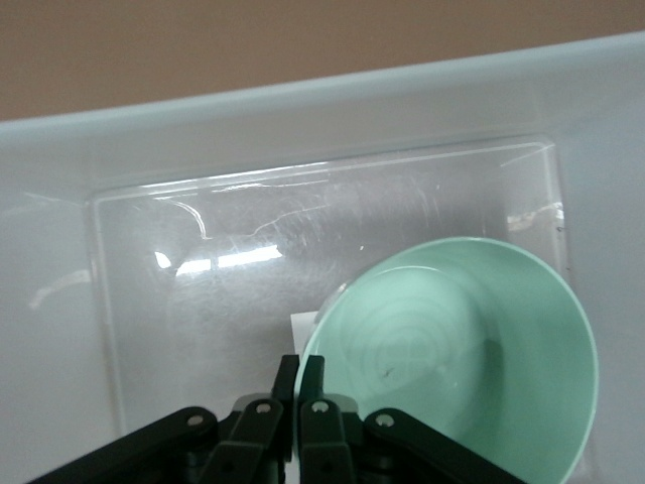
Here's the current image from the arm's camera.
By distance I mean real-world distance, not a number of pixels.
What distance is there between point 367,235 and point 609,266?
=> 136mm
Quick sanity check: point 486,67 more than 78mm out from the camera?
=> yes
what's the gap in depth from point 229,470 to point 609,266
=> 129mm
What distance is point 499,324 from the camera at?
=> 197mm
